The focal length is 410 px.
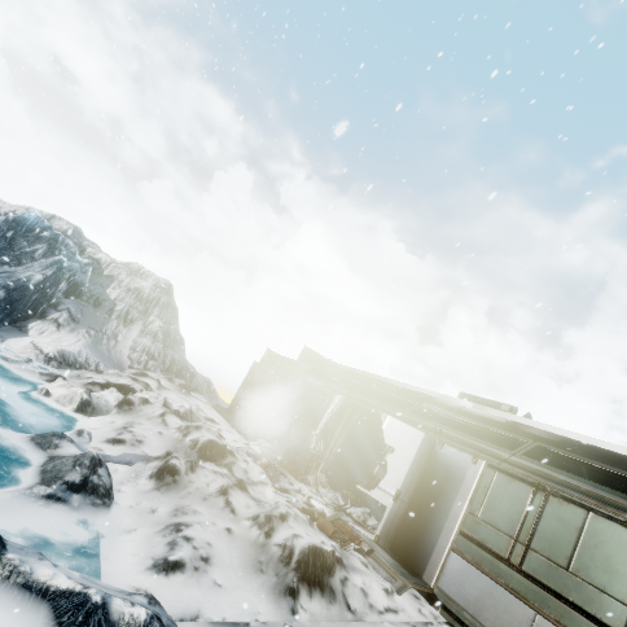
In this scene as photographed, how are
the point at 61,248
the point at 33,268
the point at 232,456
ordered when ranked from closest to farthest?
1. the point at 232,456
2. the point at 33,268
3. the point at 61,248

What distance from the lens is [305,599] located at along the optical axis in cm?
618

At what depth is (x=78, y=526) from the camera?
6.27 metres

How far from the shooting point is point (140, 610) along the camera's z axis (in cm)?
454

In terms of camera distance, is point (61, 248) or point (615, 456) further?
point (61, 248)

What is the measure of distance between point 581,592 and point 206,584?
5.51 m

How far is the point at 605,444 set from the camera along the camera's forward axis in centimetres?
952

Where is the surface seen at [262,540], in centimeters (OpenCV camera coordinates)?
(-86, 387, 691)

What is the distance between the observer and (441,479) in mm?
9023

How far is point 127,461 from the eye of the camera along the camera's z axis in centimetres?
931

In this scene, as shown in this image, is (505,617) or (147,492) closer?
(505,617)

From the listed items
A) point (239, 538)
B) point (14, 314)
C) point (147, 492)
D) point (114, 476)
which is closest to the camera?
point (239, 538)

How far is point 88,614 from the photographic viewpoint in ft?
14.0

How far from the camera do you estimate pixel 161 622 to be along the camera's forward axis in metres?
4.68

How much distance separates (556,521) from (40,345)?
16843mm

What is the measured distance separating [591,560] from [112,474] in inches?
347

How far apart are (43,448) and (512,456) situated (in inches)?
369

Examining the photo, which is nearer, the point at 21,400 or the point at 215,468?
the point at 215,468

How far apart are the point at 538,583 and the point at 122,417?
35.0ft

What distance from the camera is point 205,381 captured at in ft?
85.4

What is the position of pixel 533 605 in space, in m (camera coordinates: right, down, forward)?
(3.49, 4.65, 6.33)

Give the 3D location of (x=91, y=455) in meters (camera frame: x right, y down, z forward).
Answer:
(-3.99, 2.58, 7.48)

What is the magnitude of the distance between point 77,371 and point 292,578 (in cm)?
1281
